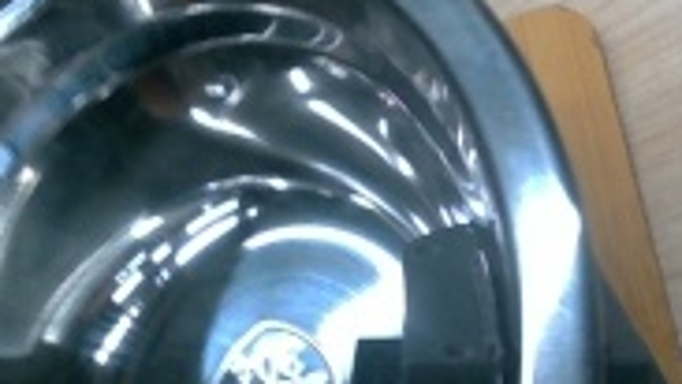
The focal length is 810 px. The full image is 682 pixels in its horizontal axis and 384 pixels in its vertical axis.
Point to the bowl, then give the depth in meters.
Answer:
(95,322), 0.173 meters

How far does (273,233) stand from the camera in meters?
0.160

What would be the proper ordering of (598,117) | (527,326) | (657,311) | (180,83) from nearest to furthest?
(527,326) < (657,311) < (598,117) < (180,83)

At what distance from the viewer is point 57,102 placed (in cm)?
16.9

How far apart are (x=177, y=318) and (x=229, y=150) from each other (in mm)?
36

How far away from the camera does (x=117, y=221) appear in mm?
174

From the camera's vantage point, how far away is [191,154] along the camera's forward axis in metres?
0.167

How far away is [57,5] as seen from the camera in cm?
14.4

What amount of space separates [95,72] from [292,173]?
43 mm

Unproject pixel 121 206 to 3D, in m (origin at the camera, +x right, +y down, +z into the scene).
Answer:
(-0.045, 0.003, 0.173)

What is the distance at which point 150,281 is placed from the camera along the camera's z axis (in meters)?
0.171

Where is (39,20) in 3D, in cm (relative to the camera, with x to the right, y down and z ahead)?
(-5.2, -2.9, 14.8)

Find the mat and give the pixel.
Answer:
(583, 121)

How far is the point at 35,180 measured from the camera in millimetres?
174

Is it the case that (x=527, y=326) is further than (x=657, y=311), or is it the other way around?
(x=657, y=311)

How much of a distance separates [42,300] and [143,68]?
0.177 ft

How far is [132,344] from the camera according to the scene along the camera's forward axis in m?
0.169

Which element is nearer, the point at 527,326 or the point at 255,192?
the point at 527,326

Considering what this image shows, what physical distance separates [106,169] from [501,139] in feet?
0.363
